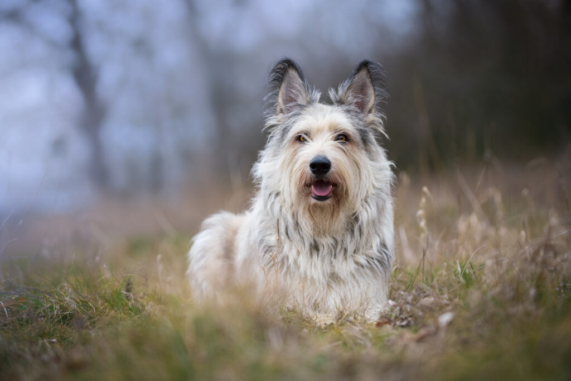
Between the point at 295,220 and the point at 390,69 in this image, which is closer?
the point at 295,220

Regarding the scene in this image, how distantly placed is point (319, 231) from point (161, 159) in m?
13.0

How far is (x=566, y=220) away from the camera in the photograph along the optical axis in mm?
3314

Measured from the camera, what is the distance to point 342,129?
355 cm

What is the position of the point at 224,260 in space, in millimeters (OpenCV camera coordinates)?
(-703, 799, 4363)

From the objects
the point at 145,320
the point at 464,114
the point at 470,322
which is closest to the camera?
the point at 470,322

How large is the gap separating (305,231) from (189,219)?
269 inches

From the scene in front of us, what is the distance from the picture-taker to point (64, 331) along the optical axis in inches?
114

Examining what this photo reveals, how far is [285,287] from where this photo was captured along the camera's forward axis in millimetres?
3186

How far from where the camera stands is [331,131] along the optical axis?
3.56 m

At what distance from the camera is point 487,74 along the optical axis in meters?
13.5

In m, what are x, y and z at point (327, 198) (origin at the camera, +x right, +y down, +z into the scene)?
(0.36, 0.07, 3.31)

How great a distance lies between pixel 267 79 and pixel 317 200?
1394 mm

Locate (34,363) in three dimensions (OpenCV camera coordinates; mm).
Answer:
(-1489, 1026, 2248)

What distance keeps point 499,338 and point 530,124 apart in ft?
42.1

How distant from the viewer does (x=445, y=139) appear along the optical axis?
12.1 metres

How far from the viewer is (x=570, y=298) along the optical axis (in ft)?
8.87

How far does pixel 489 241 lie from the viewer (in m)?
4.63

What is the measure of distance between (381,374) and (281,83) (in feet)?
9.28

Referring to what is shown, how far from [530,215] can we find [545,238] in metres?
3.29

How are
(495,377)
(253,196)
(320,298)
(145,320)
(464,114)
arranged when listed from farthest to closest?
(464,114) → (253,196) → (320,298) → (145,320) → (495,377)

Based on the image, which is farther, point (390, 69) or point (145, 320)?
point (390, 69)

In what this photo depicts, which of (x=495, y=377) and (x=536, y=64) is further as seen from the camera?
(x=536, y=64)
